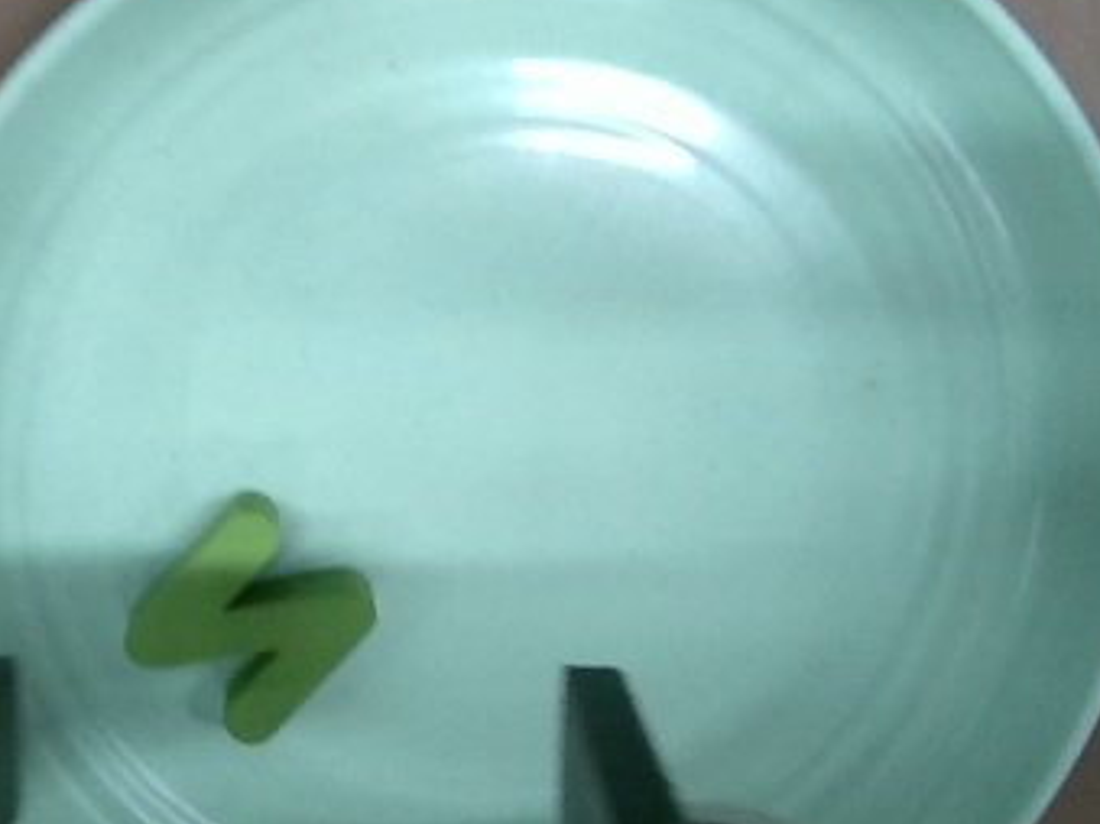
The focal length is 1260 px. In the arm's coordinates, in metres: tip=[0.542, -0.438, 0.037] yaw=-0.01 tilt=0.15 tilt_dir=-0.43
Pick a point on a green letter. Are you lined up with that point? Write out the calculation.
Green letter: at (251, 621)
Spot straight below the gripper: (273, 648)
Error right in the picture ~ -0.003 m
Error up in the picture ~ 0.005 m
Picture right, in the arm's axes = (cos(yaw), sin(yaw)) = (cos(-0.01), sin(-0.01)) = (1.000, -0.010)
Picture up, in the arm's axes = (-sin(yaw), cos(yaw)) = (0.010, 1.000)
Move = error right * picture right + error up * picture up = -0.003 * (1.000, -0.010) + 0.005 * (0.010, 1.000) = (-0.003, 0.005) m
New position = tip + move = (0.542, -0.438) + (-0.003, 0.005) = (0.539, -0.433) m
Distance to move = sqrt((-0.003)**2 + 0.005**2) = 0.006 m
Lined up (within 0.02 m)? 0.006 < 0.02, so yes
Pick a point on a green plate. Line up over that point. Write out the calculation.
Green plate: at (939, 69)
Spot straight below the gripper: (273, 648)
Error right in the picture ~ 0.102 m
Error up in the picture ~ 0.087 m
Picture right, in the arm's axes = (cos(yaw), sin(yaw)) = (cos(-0.01), sin(-0.01)) = (1.000, -0.010)
Picture up, in the arm's axes = (-sin(yaw), cos(yaw)) = (0.010, 1.000)
Move = error right * picture right + error up * picture up = 0.102 * (1.000, -0.010) + 0.087 * (0.010, 1.000) = (0.103, 0.086) m
New position = tip + move = (0.542, -0.438) + (0.103, 0.086) = (0.645, -0.352) m
Distance to move = sqrt(0.103**2 + 0.086**2) = 0.134 m
Lined up before the move (within 0.02 m)? 0.134 >= 0.02, so no
